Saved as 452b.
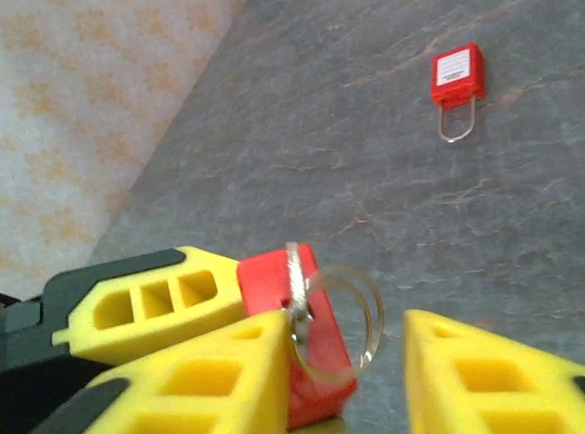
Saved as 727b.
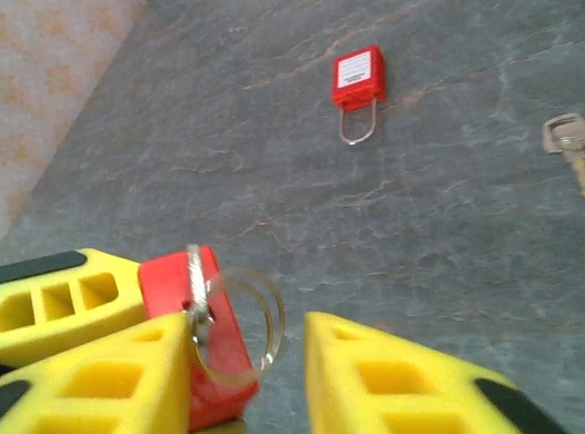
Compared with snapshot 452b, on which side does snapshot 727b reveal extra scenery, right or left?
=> right
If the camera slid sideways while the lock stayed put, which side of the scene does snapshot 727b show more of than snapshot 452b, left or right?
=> right
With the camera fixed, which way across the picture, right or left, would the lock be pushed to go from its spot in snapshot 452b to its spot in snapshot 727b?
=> left
